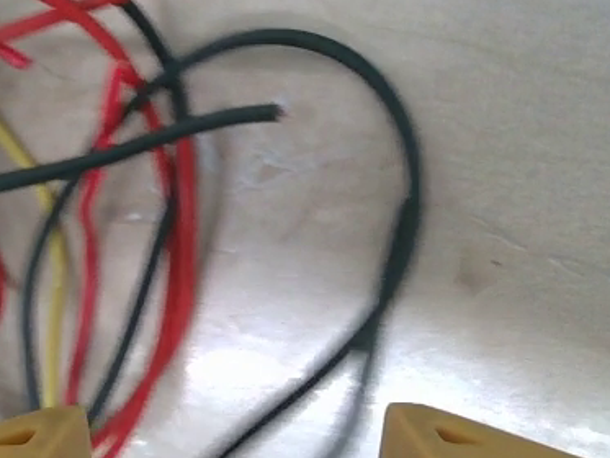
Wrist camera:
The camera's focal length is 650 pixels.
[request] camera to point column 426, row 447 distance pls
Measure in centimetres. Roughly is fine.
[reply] 8 cm
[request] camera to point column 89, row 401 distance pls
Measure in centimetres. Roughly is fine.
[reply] 16 cm
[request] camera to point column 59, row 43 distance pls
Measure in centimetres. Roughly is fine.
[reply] 14 cm
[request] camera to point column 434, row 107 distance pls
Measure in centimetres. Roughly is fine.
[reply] 12 cm
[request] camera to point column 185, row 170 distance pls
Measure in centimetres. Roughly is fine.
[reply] 13 cm
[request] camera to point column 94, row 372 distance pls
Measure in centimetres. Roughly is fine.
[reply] 15 cm
